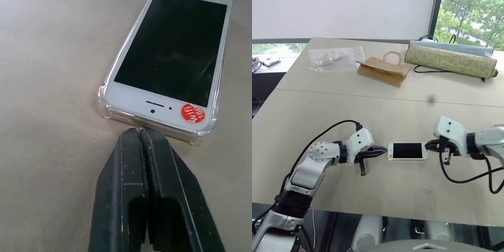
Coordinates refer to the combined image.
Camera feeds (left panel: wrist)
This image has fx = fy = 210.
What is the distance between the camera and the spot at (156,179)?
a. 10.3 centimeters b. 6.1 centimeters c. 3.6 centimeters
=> b
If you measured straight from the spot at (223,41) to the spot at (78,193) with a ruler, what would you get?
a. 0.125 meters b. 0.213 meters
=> a
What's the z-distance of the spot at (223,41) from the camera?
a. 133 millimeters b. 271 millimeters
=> a
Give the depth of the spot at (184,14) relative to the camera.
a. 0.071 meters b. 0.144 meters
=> b
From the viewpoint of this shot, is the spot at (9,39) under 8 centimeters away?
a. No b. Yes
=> a
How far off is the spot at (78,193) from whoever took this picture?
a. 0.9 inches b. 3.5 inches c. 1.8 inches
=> b
